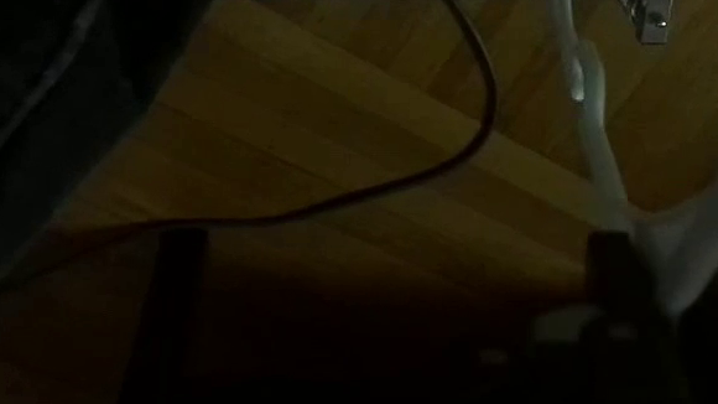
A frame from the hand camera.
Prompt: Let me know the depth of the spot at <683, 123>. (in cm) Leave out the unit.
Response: 103.4

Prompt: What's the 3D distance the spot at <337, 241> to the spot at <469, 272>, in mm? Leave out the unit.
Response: 172

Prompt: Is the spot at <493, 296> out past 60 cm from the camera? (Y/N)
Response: Y

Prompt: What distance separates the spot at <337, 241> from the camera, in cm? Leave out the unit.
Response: 110.4

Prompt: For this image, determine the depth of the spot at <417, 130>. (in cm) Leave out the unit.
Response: 102.9

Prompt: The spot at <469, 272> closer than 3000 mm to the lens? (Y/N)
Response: Y

